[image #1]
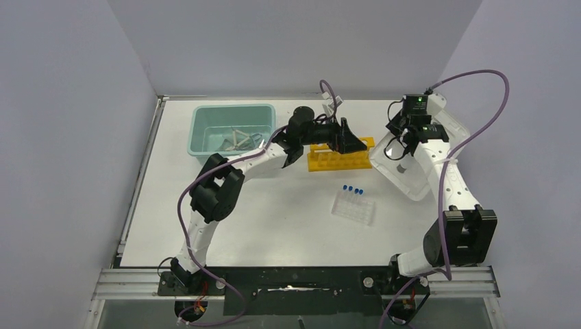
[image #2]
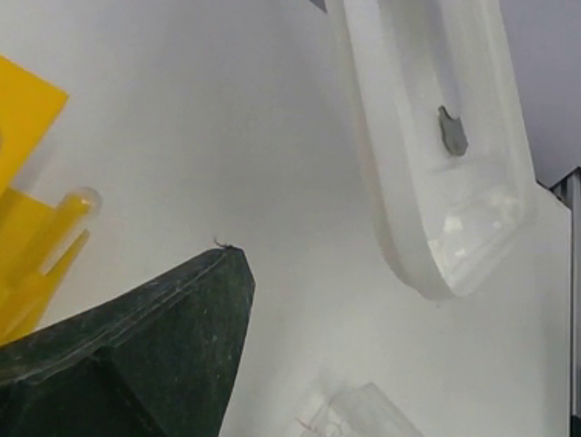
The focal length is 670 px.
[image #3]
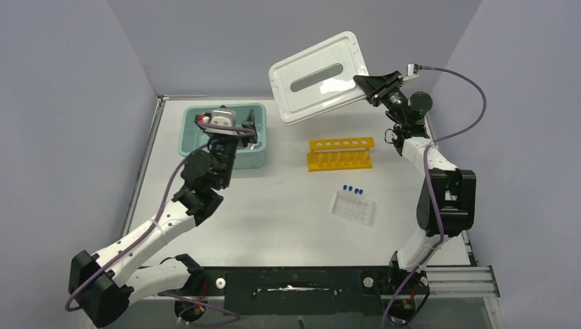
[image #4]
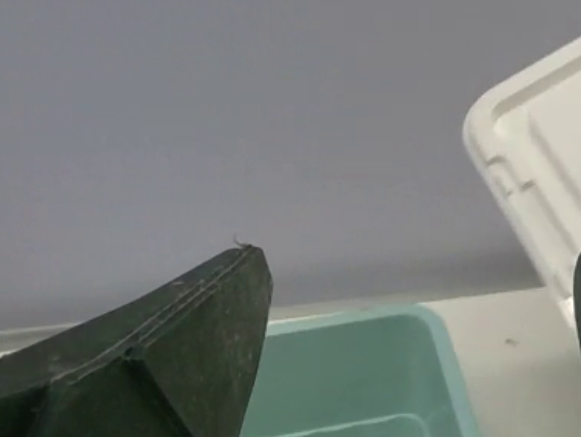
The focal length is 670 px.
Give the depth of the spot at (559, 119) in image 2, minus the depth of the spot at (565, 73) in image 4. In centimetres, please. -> 22.1
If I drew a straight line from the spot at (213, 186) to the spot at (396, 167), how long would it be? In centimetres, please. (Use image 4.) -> 17.5
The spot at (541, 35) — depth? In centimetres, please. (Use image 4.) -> 56.2
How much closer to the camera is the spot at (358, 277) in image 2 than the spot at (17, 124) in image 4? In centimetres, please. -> 20.6
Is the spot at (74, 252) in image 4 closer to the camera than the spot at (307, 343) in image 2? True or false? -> false
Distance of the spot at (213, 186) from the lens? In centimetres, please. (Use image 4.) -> 66.5
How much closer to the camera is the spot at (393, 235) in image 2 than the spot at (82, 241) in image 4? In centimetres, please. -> 49.4
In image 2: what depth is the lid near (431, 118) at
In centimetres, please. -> 27.1
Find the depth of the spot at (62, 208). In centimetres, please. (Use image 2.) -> 26.2
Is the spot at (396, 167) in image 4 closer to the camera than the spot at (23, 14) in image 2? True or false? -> false
